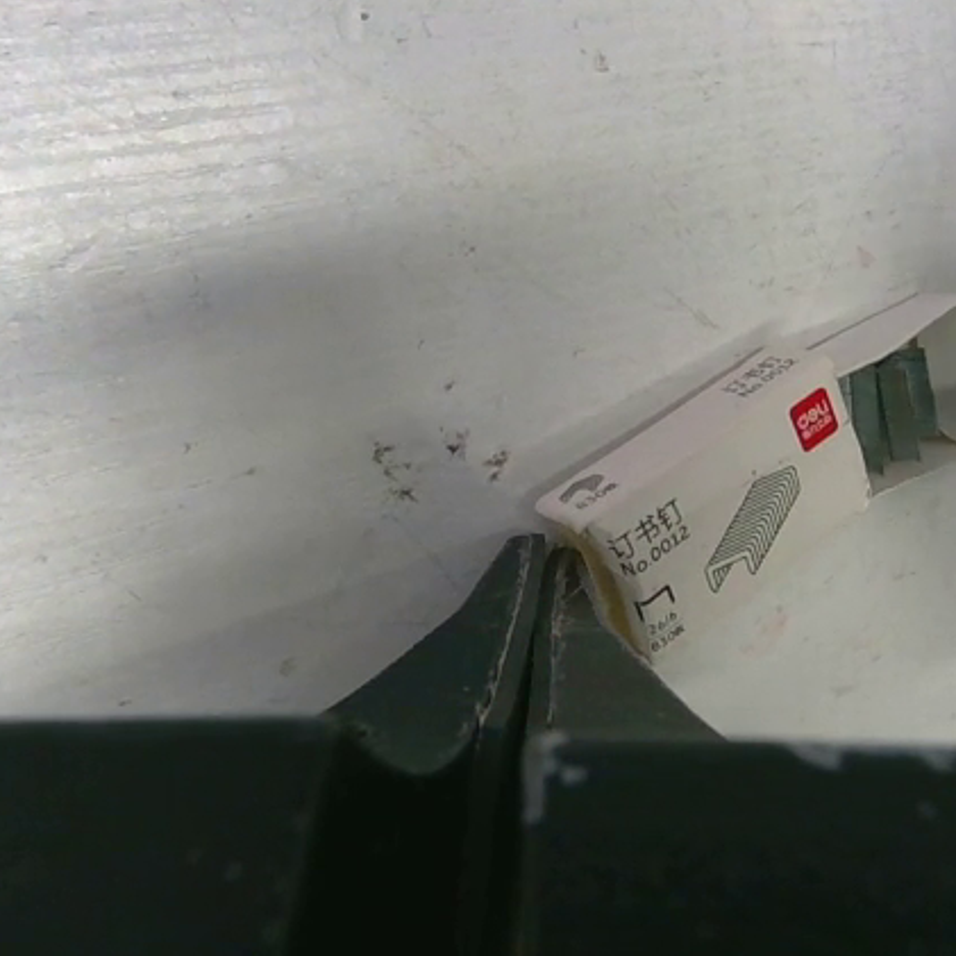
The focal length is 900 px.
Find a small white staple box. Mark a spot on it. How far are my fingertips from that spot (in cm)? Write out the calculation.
Where the fingertips would meet: pixel (544, 565), depth ≈ 14.9 cm
Small white staple box: pixel (698, 509), depth ≈ 14.0 cm
Forward = object depth − fingertip depth = 14.0 − 14.9 = -0.9 cm
Right of the fingertips ≈ 2.4 cm
Down from the fingertips ≈ -1.0 cm
Total distance = √(forward² + right² + down²) = √((-0.9)² + 2.4² + (-1.0)²) = 2.8 cm
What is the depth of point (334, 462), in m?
0.14
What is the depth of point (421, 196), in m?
0.13
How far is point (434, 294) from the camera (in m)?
0.14
